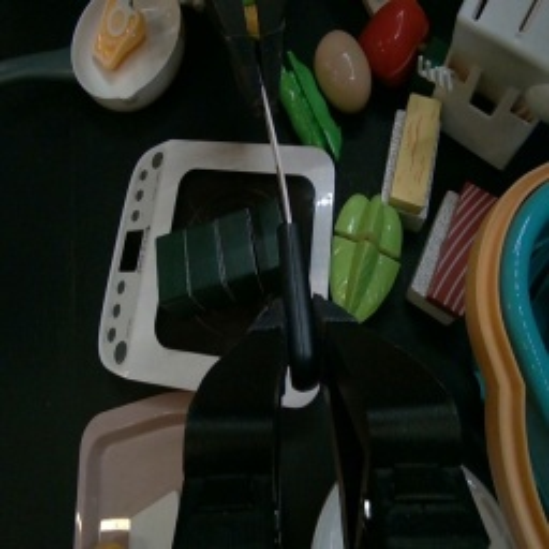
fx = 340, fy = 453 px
What distance is the green toy vegetable near 365,247 from the camera at, in cm? Round it. Say it as you would aloud. If something is missing from the image, reply none. Twenty-four centimetres.
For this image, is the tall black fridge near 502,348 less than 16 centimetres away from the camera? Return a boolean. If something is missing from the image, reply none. none
Where in the image can you see the white induction cooktop? If something is missing from the image, reply none. 151,215
